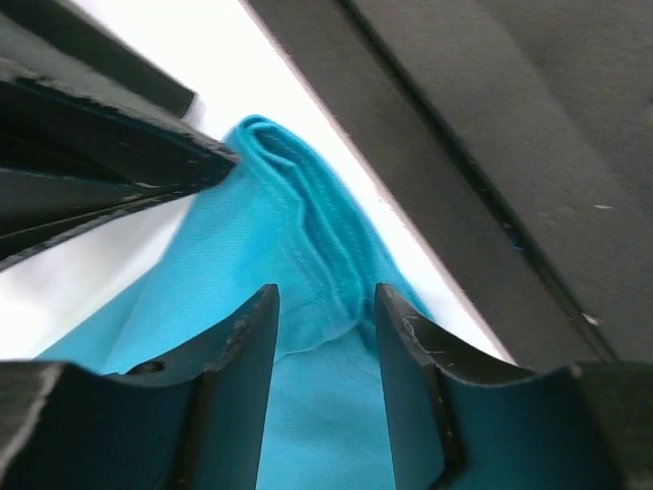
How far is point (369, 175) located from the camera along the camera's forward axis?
157 millimetres

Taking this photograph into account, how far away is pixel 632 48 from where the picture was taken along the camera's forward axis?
0.123 meters

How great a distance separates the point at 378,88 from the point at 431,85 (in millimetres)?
20

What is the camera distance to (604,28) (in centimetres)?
12.3

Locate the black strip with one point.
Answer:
[490,153]

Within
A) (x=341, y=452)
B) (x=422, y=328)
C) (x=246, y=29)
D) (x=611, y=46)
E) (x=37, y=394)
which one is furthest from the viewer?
(x=341, y=452)

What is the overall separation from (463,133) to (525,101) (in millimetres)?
22

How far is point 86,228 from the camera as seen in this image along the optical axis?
13.2cm

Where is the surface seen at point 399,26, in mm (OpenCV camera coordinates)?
(25, -77, 138)

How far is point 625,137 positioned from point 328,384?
0.492 feet

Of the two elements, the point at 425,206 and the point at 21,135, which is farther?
the point at 425,206

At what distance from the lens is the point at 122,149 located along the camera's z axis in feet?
0.403

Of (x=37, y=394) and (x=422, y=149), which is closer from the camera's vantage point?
(x=37, y=394)

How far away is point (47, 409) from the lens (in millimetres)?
33

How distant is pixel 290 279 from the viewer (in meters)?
0.174

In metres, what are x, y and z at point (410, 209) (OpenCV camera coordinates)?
(0.032, -0.015, 0.158)

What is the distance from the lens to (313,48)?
15.1 centimetres

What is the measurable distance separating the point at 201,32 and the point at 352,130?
0.076 m

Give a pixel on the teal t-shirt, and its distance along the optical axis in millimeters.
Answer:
(306, 235), 165 millimeters
